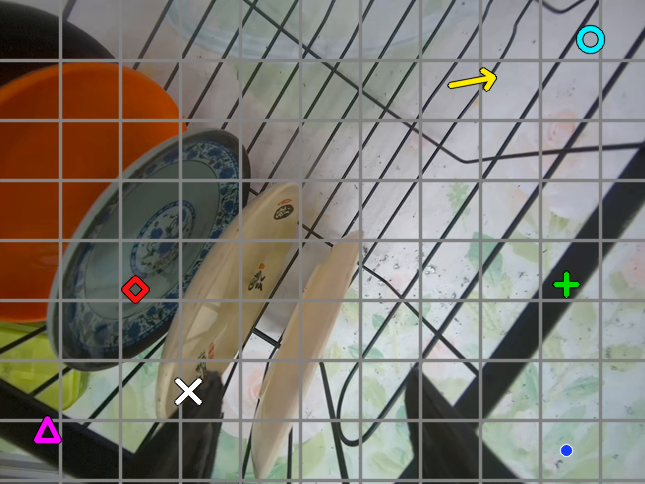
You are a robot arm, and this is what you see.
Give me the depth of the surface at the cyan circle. Its depth is about 248 mm.
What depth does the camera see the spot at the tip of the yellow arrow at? The depth is 247 mm.
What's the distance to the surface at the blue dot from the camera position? Depth: 305 mm.
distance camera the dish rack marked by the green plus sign About 116 mm from the camera.
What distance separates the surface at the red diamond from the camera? Somewhere near 169 mm.
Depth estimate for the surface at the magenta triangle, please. It's roughly 119 mm from the lens.
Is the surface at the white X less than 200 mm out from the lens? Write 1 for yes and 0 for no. 1
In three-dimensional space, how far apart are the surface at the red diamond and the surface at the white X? About 68 mm apart.
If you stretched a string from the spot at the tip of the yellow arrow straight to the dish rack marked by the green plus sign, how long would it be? Looks like 211 mm.
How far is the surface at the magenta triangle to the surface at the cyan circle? It comes to 459 mm.
